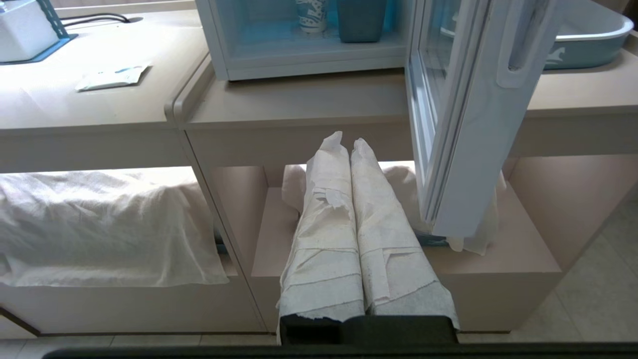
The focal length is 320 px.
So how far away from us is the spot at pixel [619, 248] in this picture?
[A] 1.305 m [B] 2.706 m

[A]

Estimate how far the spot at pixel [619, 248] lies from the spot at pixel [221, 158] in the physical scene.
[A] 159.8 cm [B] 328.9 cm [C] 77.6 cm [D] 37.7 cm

[A]

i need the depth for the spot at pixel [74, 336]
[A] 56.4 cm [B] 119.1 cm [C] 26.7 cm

[B]

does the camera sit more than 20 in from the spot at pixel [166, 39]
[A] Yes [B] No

[A]

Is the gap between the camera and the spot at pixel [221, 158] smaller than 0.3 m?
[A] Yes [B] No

[B]

